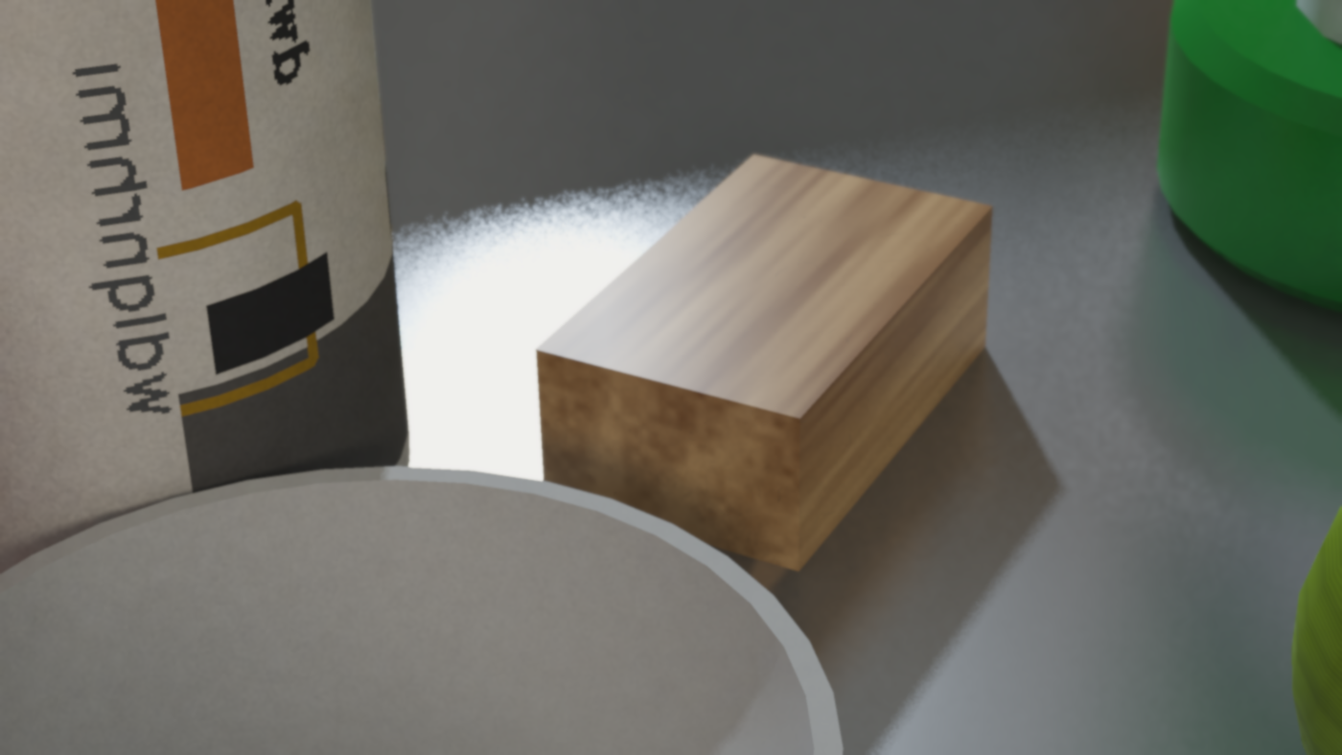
1. How far is the block located at 767,355 from where the picture was taken?
around 325 millimetres
2. Relative to the spot at 552,715, how far back does the spot at 753,272 sit?
around 54 millimetres
3. I want to know how far the spot at 571,447 is from the camera.
around 334 millimetres
